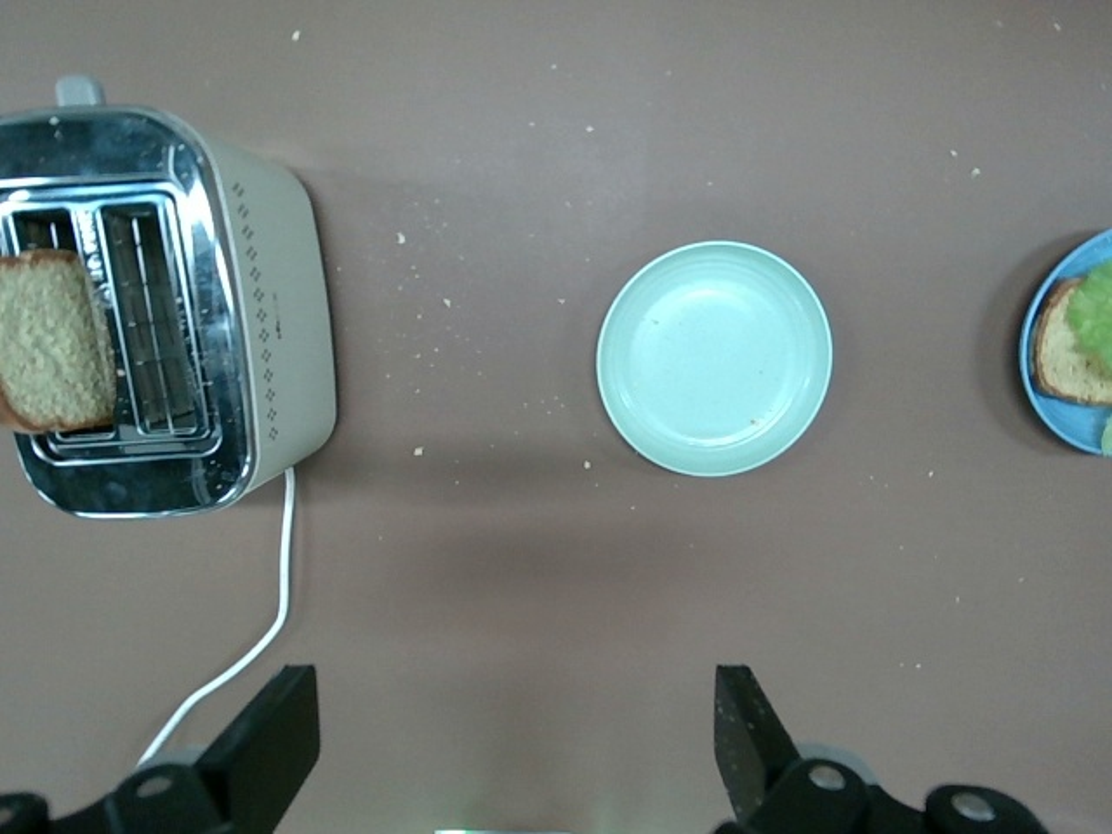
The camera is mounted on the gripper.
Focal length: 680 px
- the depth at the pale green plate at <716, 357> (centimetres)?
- 58.1 centimetres
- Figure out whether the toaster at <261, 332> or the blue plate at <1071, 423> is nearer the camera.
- the toaster
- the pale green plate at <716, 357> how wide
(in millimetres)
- 197 millimetres
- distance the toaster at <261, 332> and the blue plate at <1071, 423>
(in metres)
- 0.662 metres
